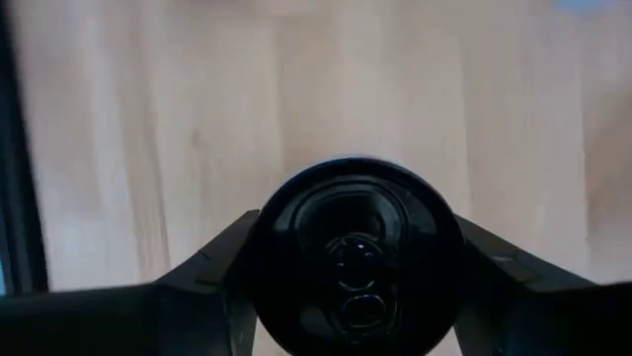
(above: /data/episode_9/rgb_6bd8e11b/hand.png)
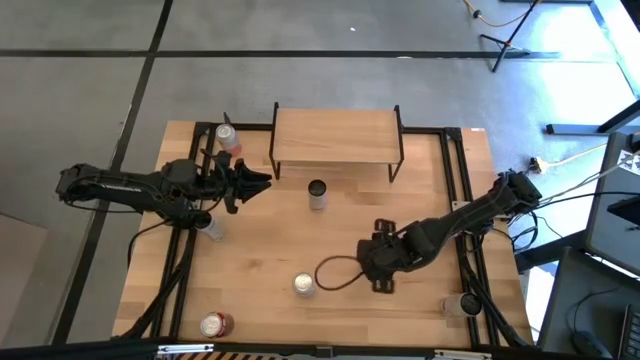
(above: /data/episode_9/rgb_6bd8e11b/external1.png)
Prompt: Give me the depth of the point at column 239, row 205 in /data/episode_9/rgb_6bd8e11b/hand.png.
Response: That's 0.246 meters.

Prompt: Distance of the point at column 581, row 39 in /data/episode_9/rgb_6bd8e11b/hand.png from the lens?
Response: 0.248 meters or so.

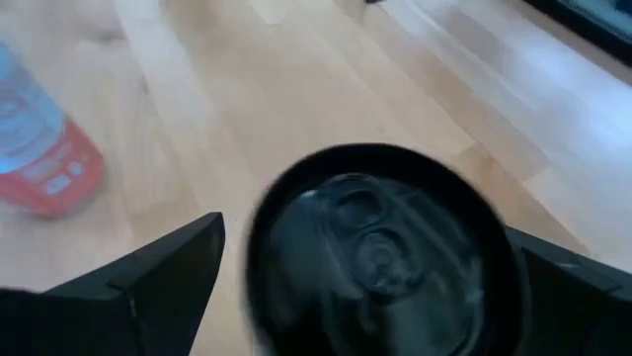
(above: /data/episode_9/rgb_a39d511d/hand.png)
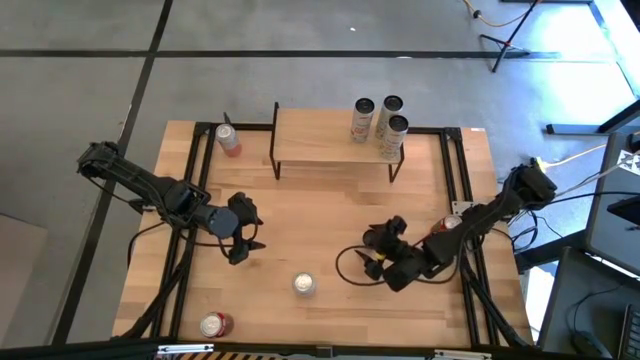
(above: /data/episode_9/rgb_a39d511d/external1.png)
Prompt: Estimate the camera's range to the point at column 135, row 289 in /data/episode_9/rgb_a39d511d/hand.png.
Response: I'd estimate 0.062 meters.

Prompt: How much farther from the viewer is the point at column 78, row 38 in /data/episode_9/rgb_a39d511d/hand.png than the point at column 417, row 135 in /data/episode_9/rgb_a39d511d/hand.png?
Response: It's 0.044 meters deeper.

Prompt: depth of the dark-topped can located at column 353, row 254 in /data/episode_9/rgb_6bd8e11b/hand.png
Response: Roughly 0.083 meters.

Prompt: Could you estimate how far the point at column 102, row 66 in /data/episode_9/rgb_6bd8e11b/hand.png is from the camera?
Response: Its depth is about 0.237 meters.

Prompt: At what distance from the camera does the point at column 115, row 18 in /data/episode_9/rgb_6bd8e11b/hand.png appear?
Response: I'd say 0.236 meters.

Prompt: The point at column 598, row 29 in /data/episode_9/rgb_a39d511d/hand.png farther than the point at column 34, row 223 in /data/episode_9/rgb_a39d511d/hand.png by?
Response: Approximately 0.154 meters.

